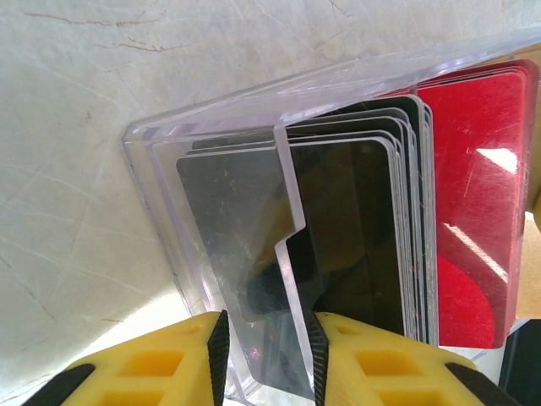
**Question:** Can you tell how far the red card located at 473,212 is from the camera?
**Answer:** Approximately 8.9 centimeters.

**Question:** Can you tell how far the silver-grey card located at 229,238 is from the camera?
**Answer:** Approximately 8.9 centimeters.

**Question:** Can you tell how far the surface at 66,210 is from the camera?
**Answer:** Approximately 8.3 centimeters.

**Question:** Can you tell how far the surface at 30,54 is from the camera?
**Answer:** Approximately 7.3 centimeters.

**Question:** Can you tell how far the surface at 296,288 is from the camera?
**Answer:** Approximately 8.6 centimeters.

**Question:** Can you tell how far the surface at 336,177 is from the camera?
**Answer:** Approximately 6.9 centimeters.

